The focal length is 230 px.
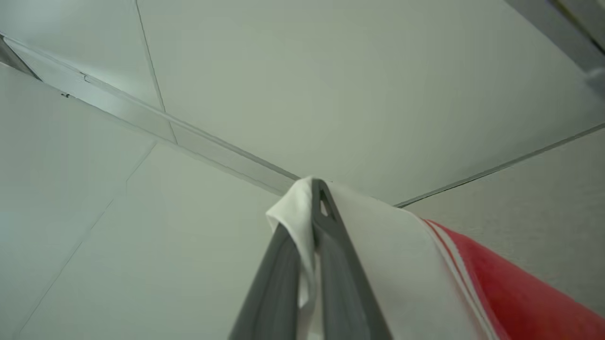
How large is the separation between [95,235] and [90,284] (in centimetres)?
15.3

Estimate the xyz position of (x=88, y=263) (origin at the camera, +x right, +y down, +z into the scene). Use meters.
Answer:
(-0.681, 0.301, 0.719)

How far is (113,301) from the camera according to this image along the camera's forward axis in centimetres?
69.6

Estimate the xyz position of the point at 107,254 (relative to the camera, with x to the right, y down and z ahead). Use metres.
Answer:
(-0.634, 0.277, 0.739)

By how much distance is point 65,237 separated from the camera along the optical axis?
0.728 metres

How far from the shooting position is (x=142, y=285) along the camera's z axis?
732 mm

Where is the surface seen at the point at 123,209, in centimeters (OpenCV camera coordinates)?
(-62.7, 14.1, 80.5)

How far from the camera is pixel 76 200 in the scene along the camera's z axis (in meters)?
0.774

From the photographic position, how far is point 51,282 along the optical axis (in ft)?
2.214

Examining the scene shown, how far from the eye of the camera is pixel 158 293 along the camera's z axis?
735mm

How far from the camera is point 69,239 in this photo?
72.9 centimetres

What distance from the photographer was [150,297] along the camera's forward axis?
2.382ft

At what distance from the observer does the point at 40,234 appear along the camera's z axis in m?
0.717

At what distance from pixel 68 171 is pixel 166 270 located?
502mm
